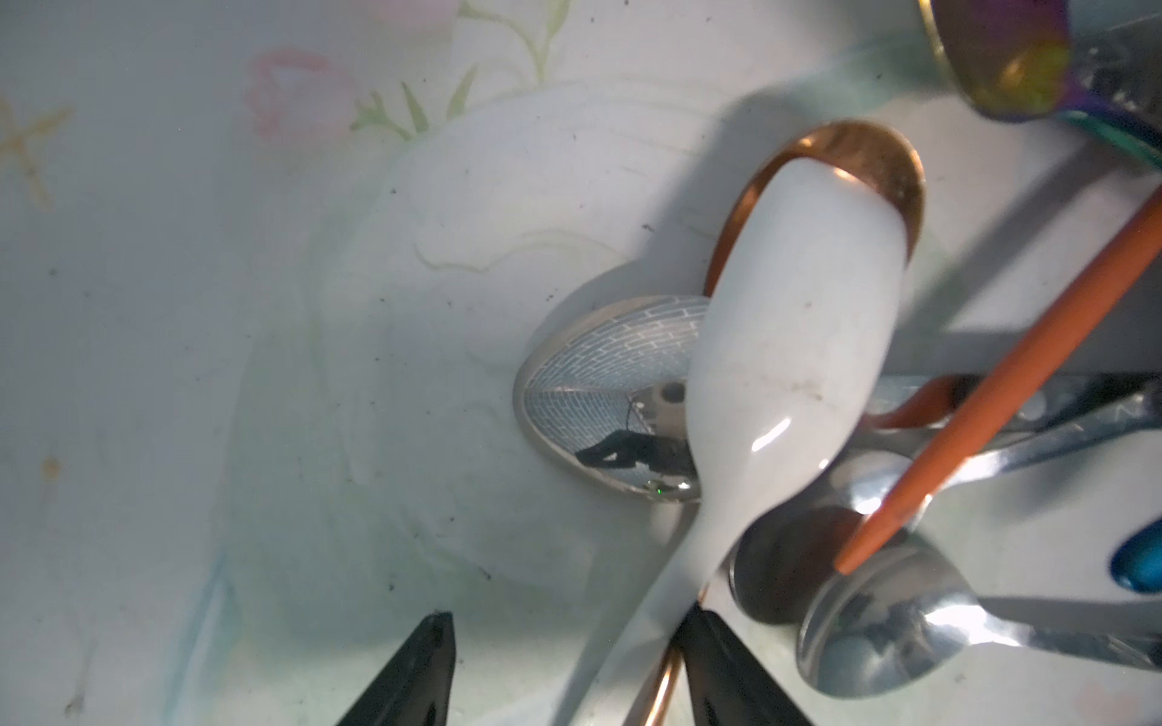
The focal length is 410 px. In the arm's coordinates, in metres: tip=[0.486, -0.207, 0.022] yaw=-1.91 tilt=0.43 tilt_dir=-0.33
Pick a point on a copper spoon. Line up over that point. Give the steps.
Copper spoon: at (881, 150)
Where the gripper would land: (572, 599)
Error right in the picture ≈ 0.063 m
Error up in the picture ≈ 0.093 m
Picture right, in the arm's axes = (cos(yaw), sin(yaw)) = (cos(-1.91), sin(-1.91)) = (-0.333, -0.943)
Picture up, in the arm's axes = (-sin(yaw), cos(yaw)) = (0.943, -0.333)
Move = error right × picture right + error up × picture up = 0.063 × (-0.333, -0.943) + 0.093 × (0.943, -0.333) = (0.067, -0.090) m
Goal = tip + move = (0.486, -0.207) + (0.067, -0.090) = (0.553, -0.297) m
Length of the move = √(0.067² + (-0.090)²) = 0.112 m
Lined up before the move (within 0.02 m)? 0.112 ≥ 0.02, so no
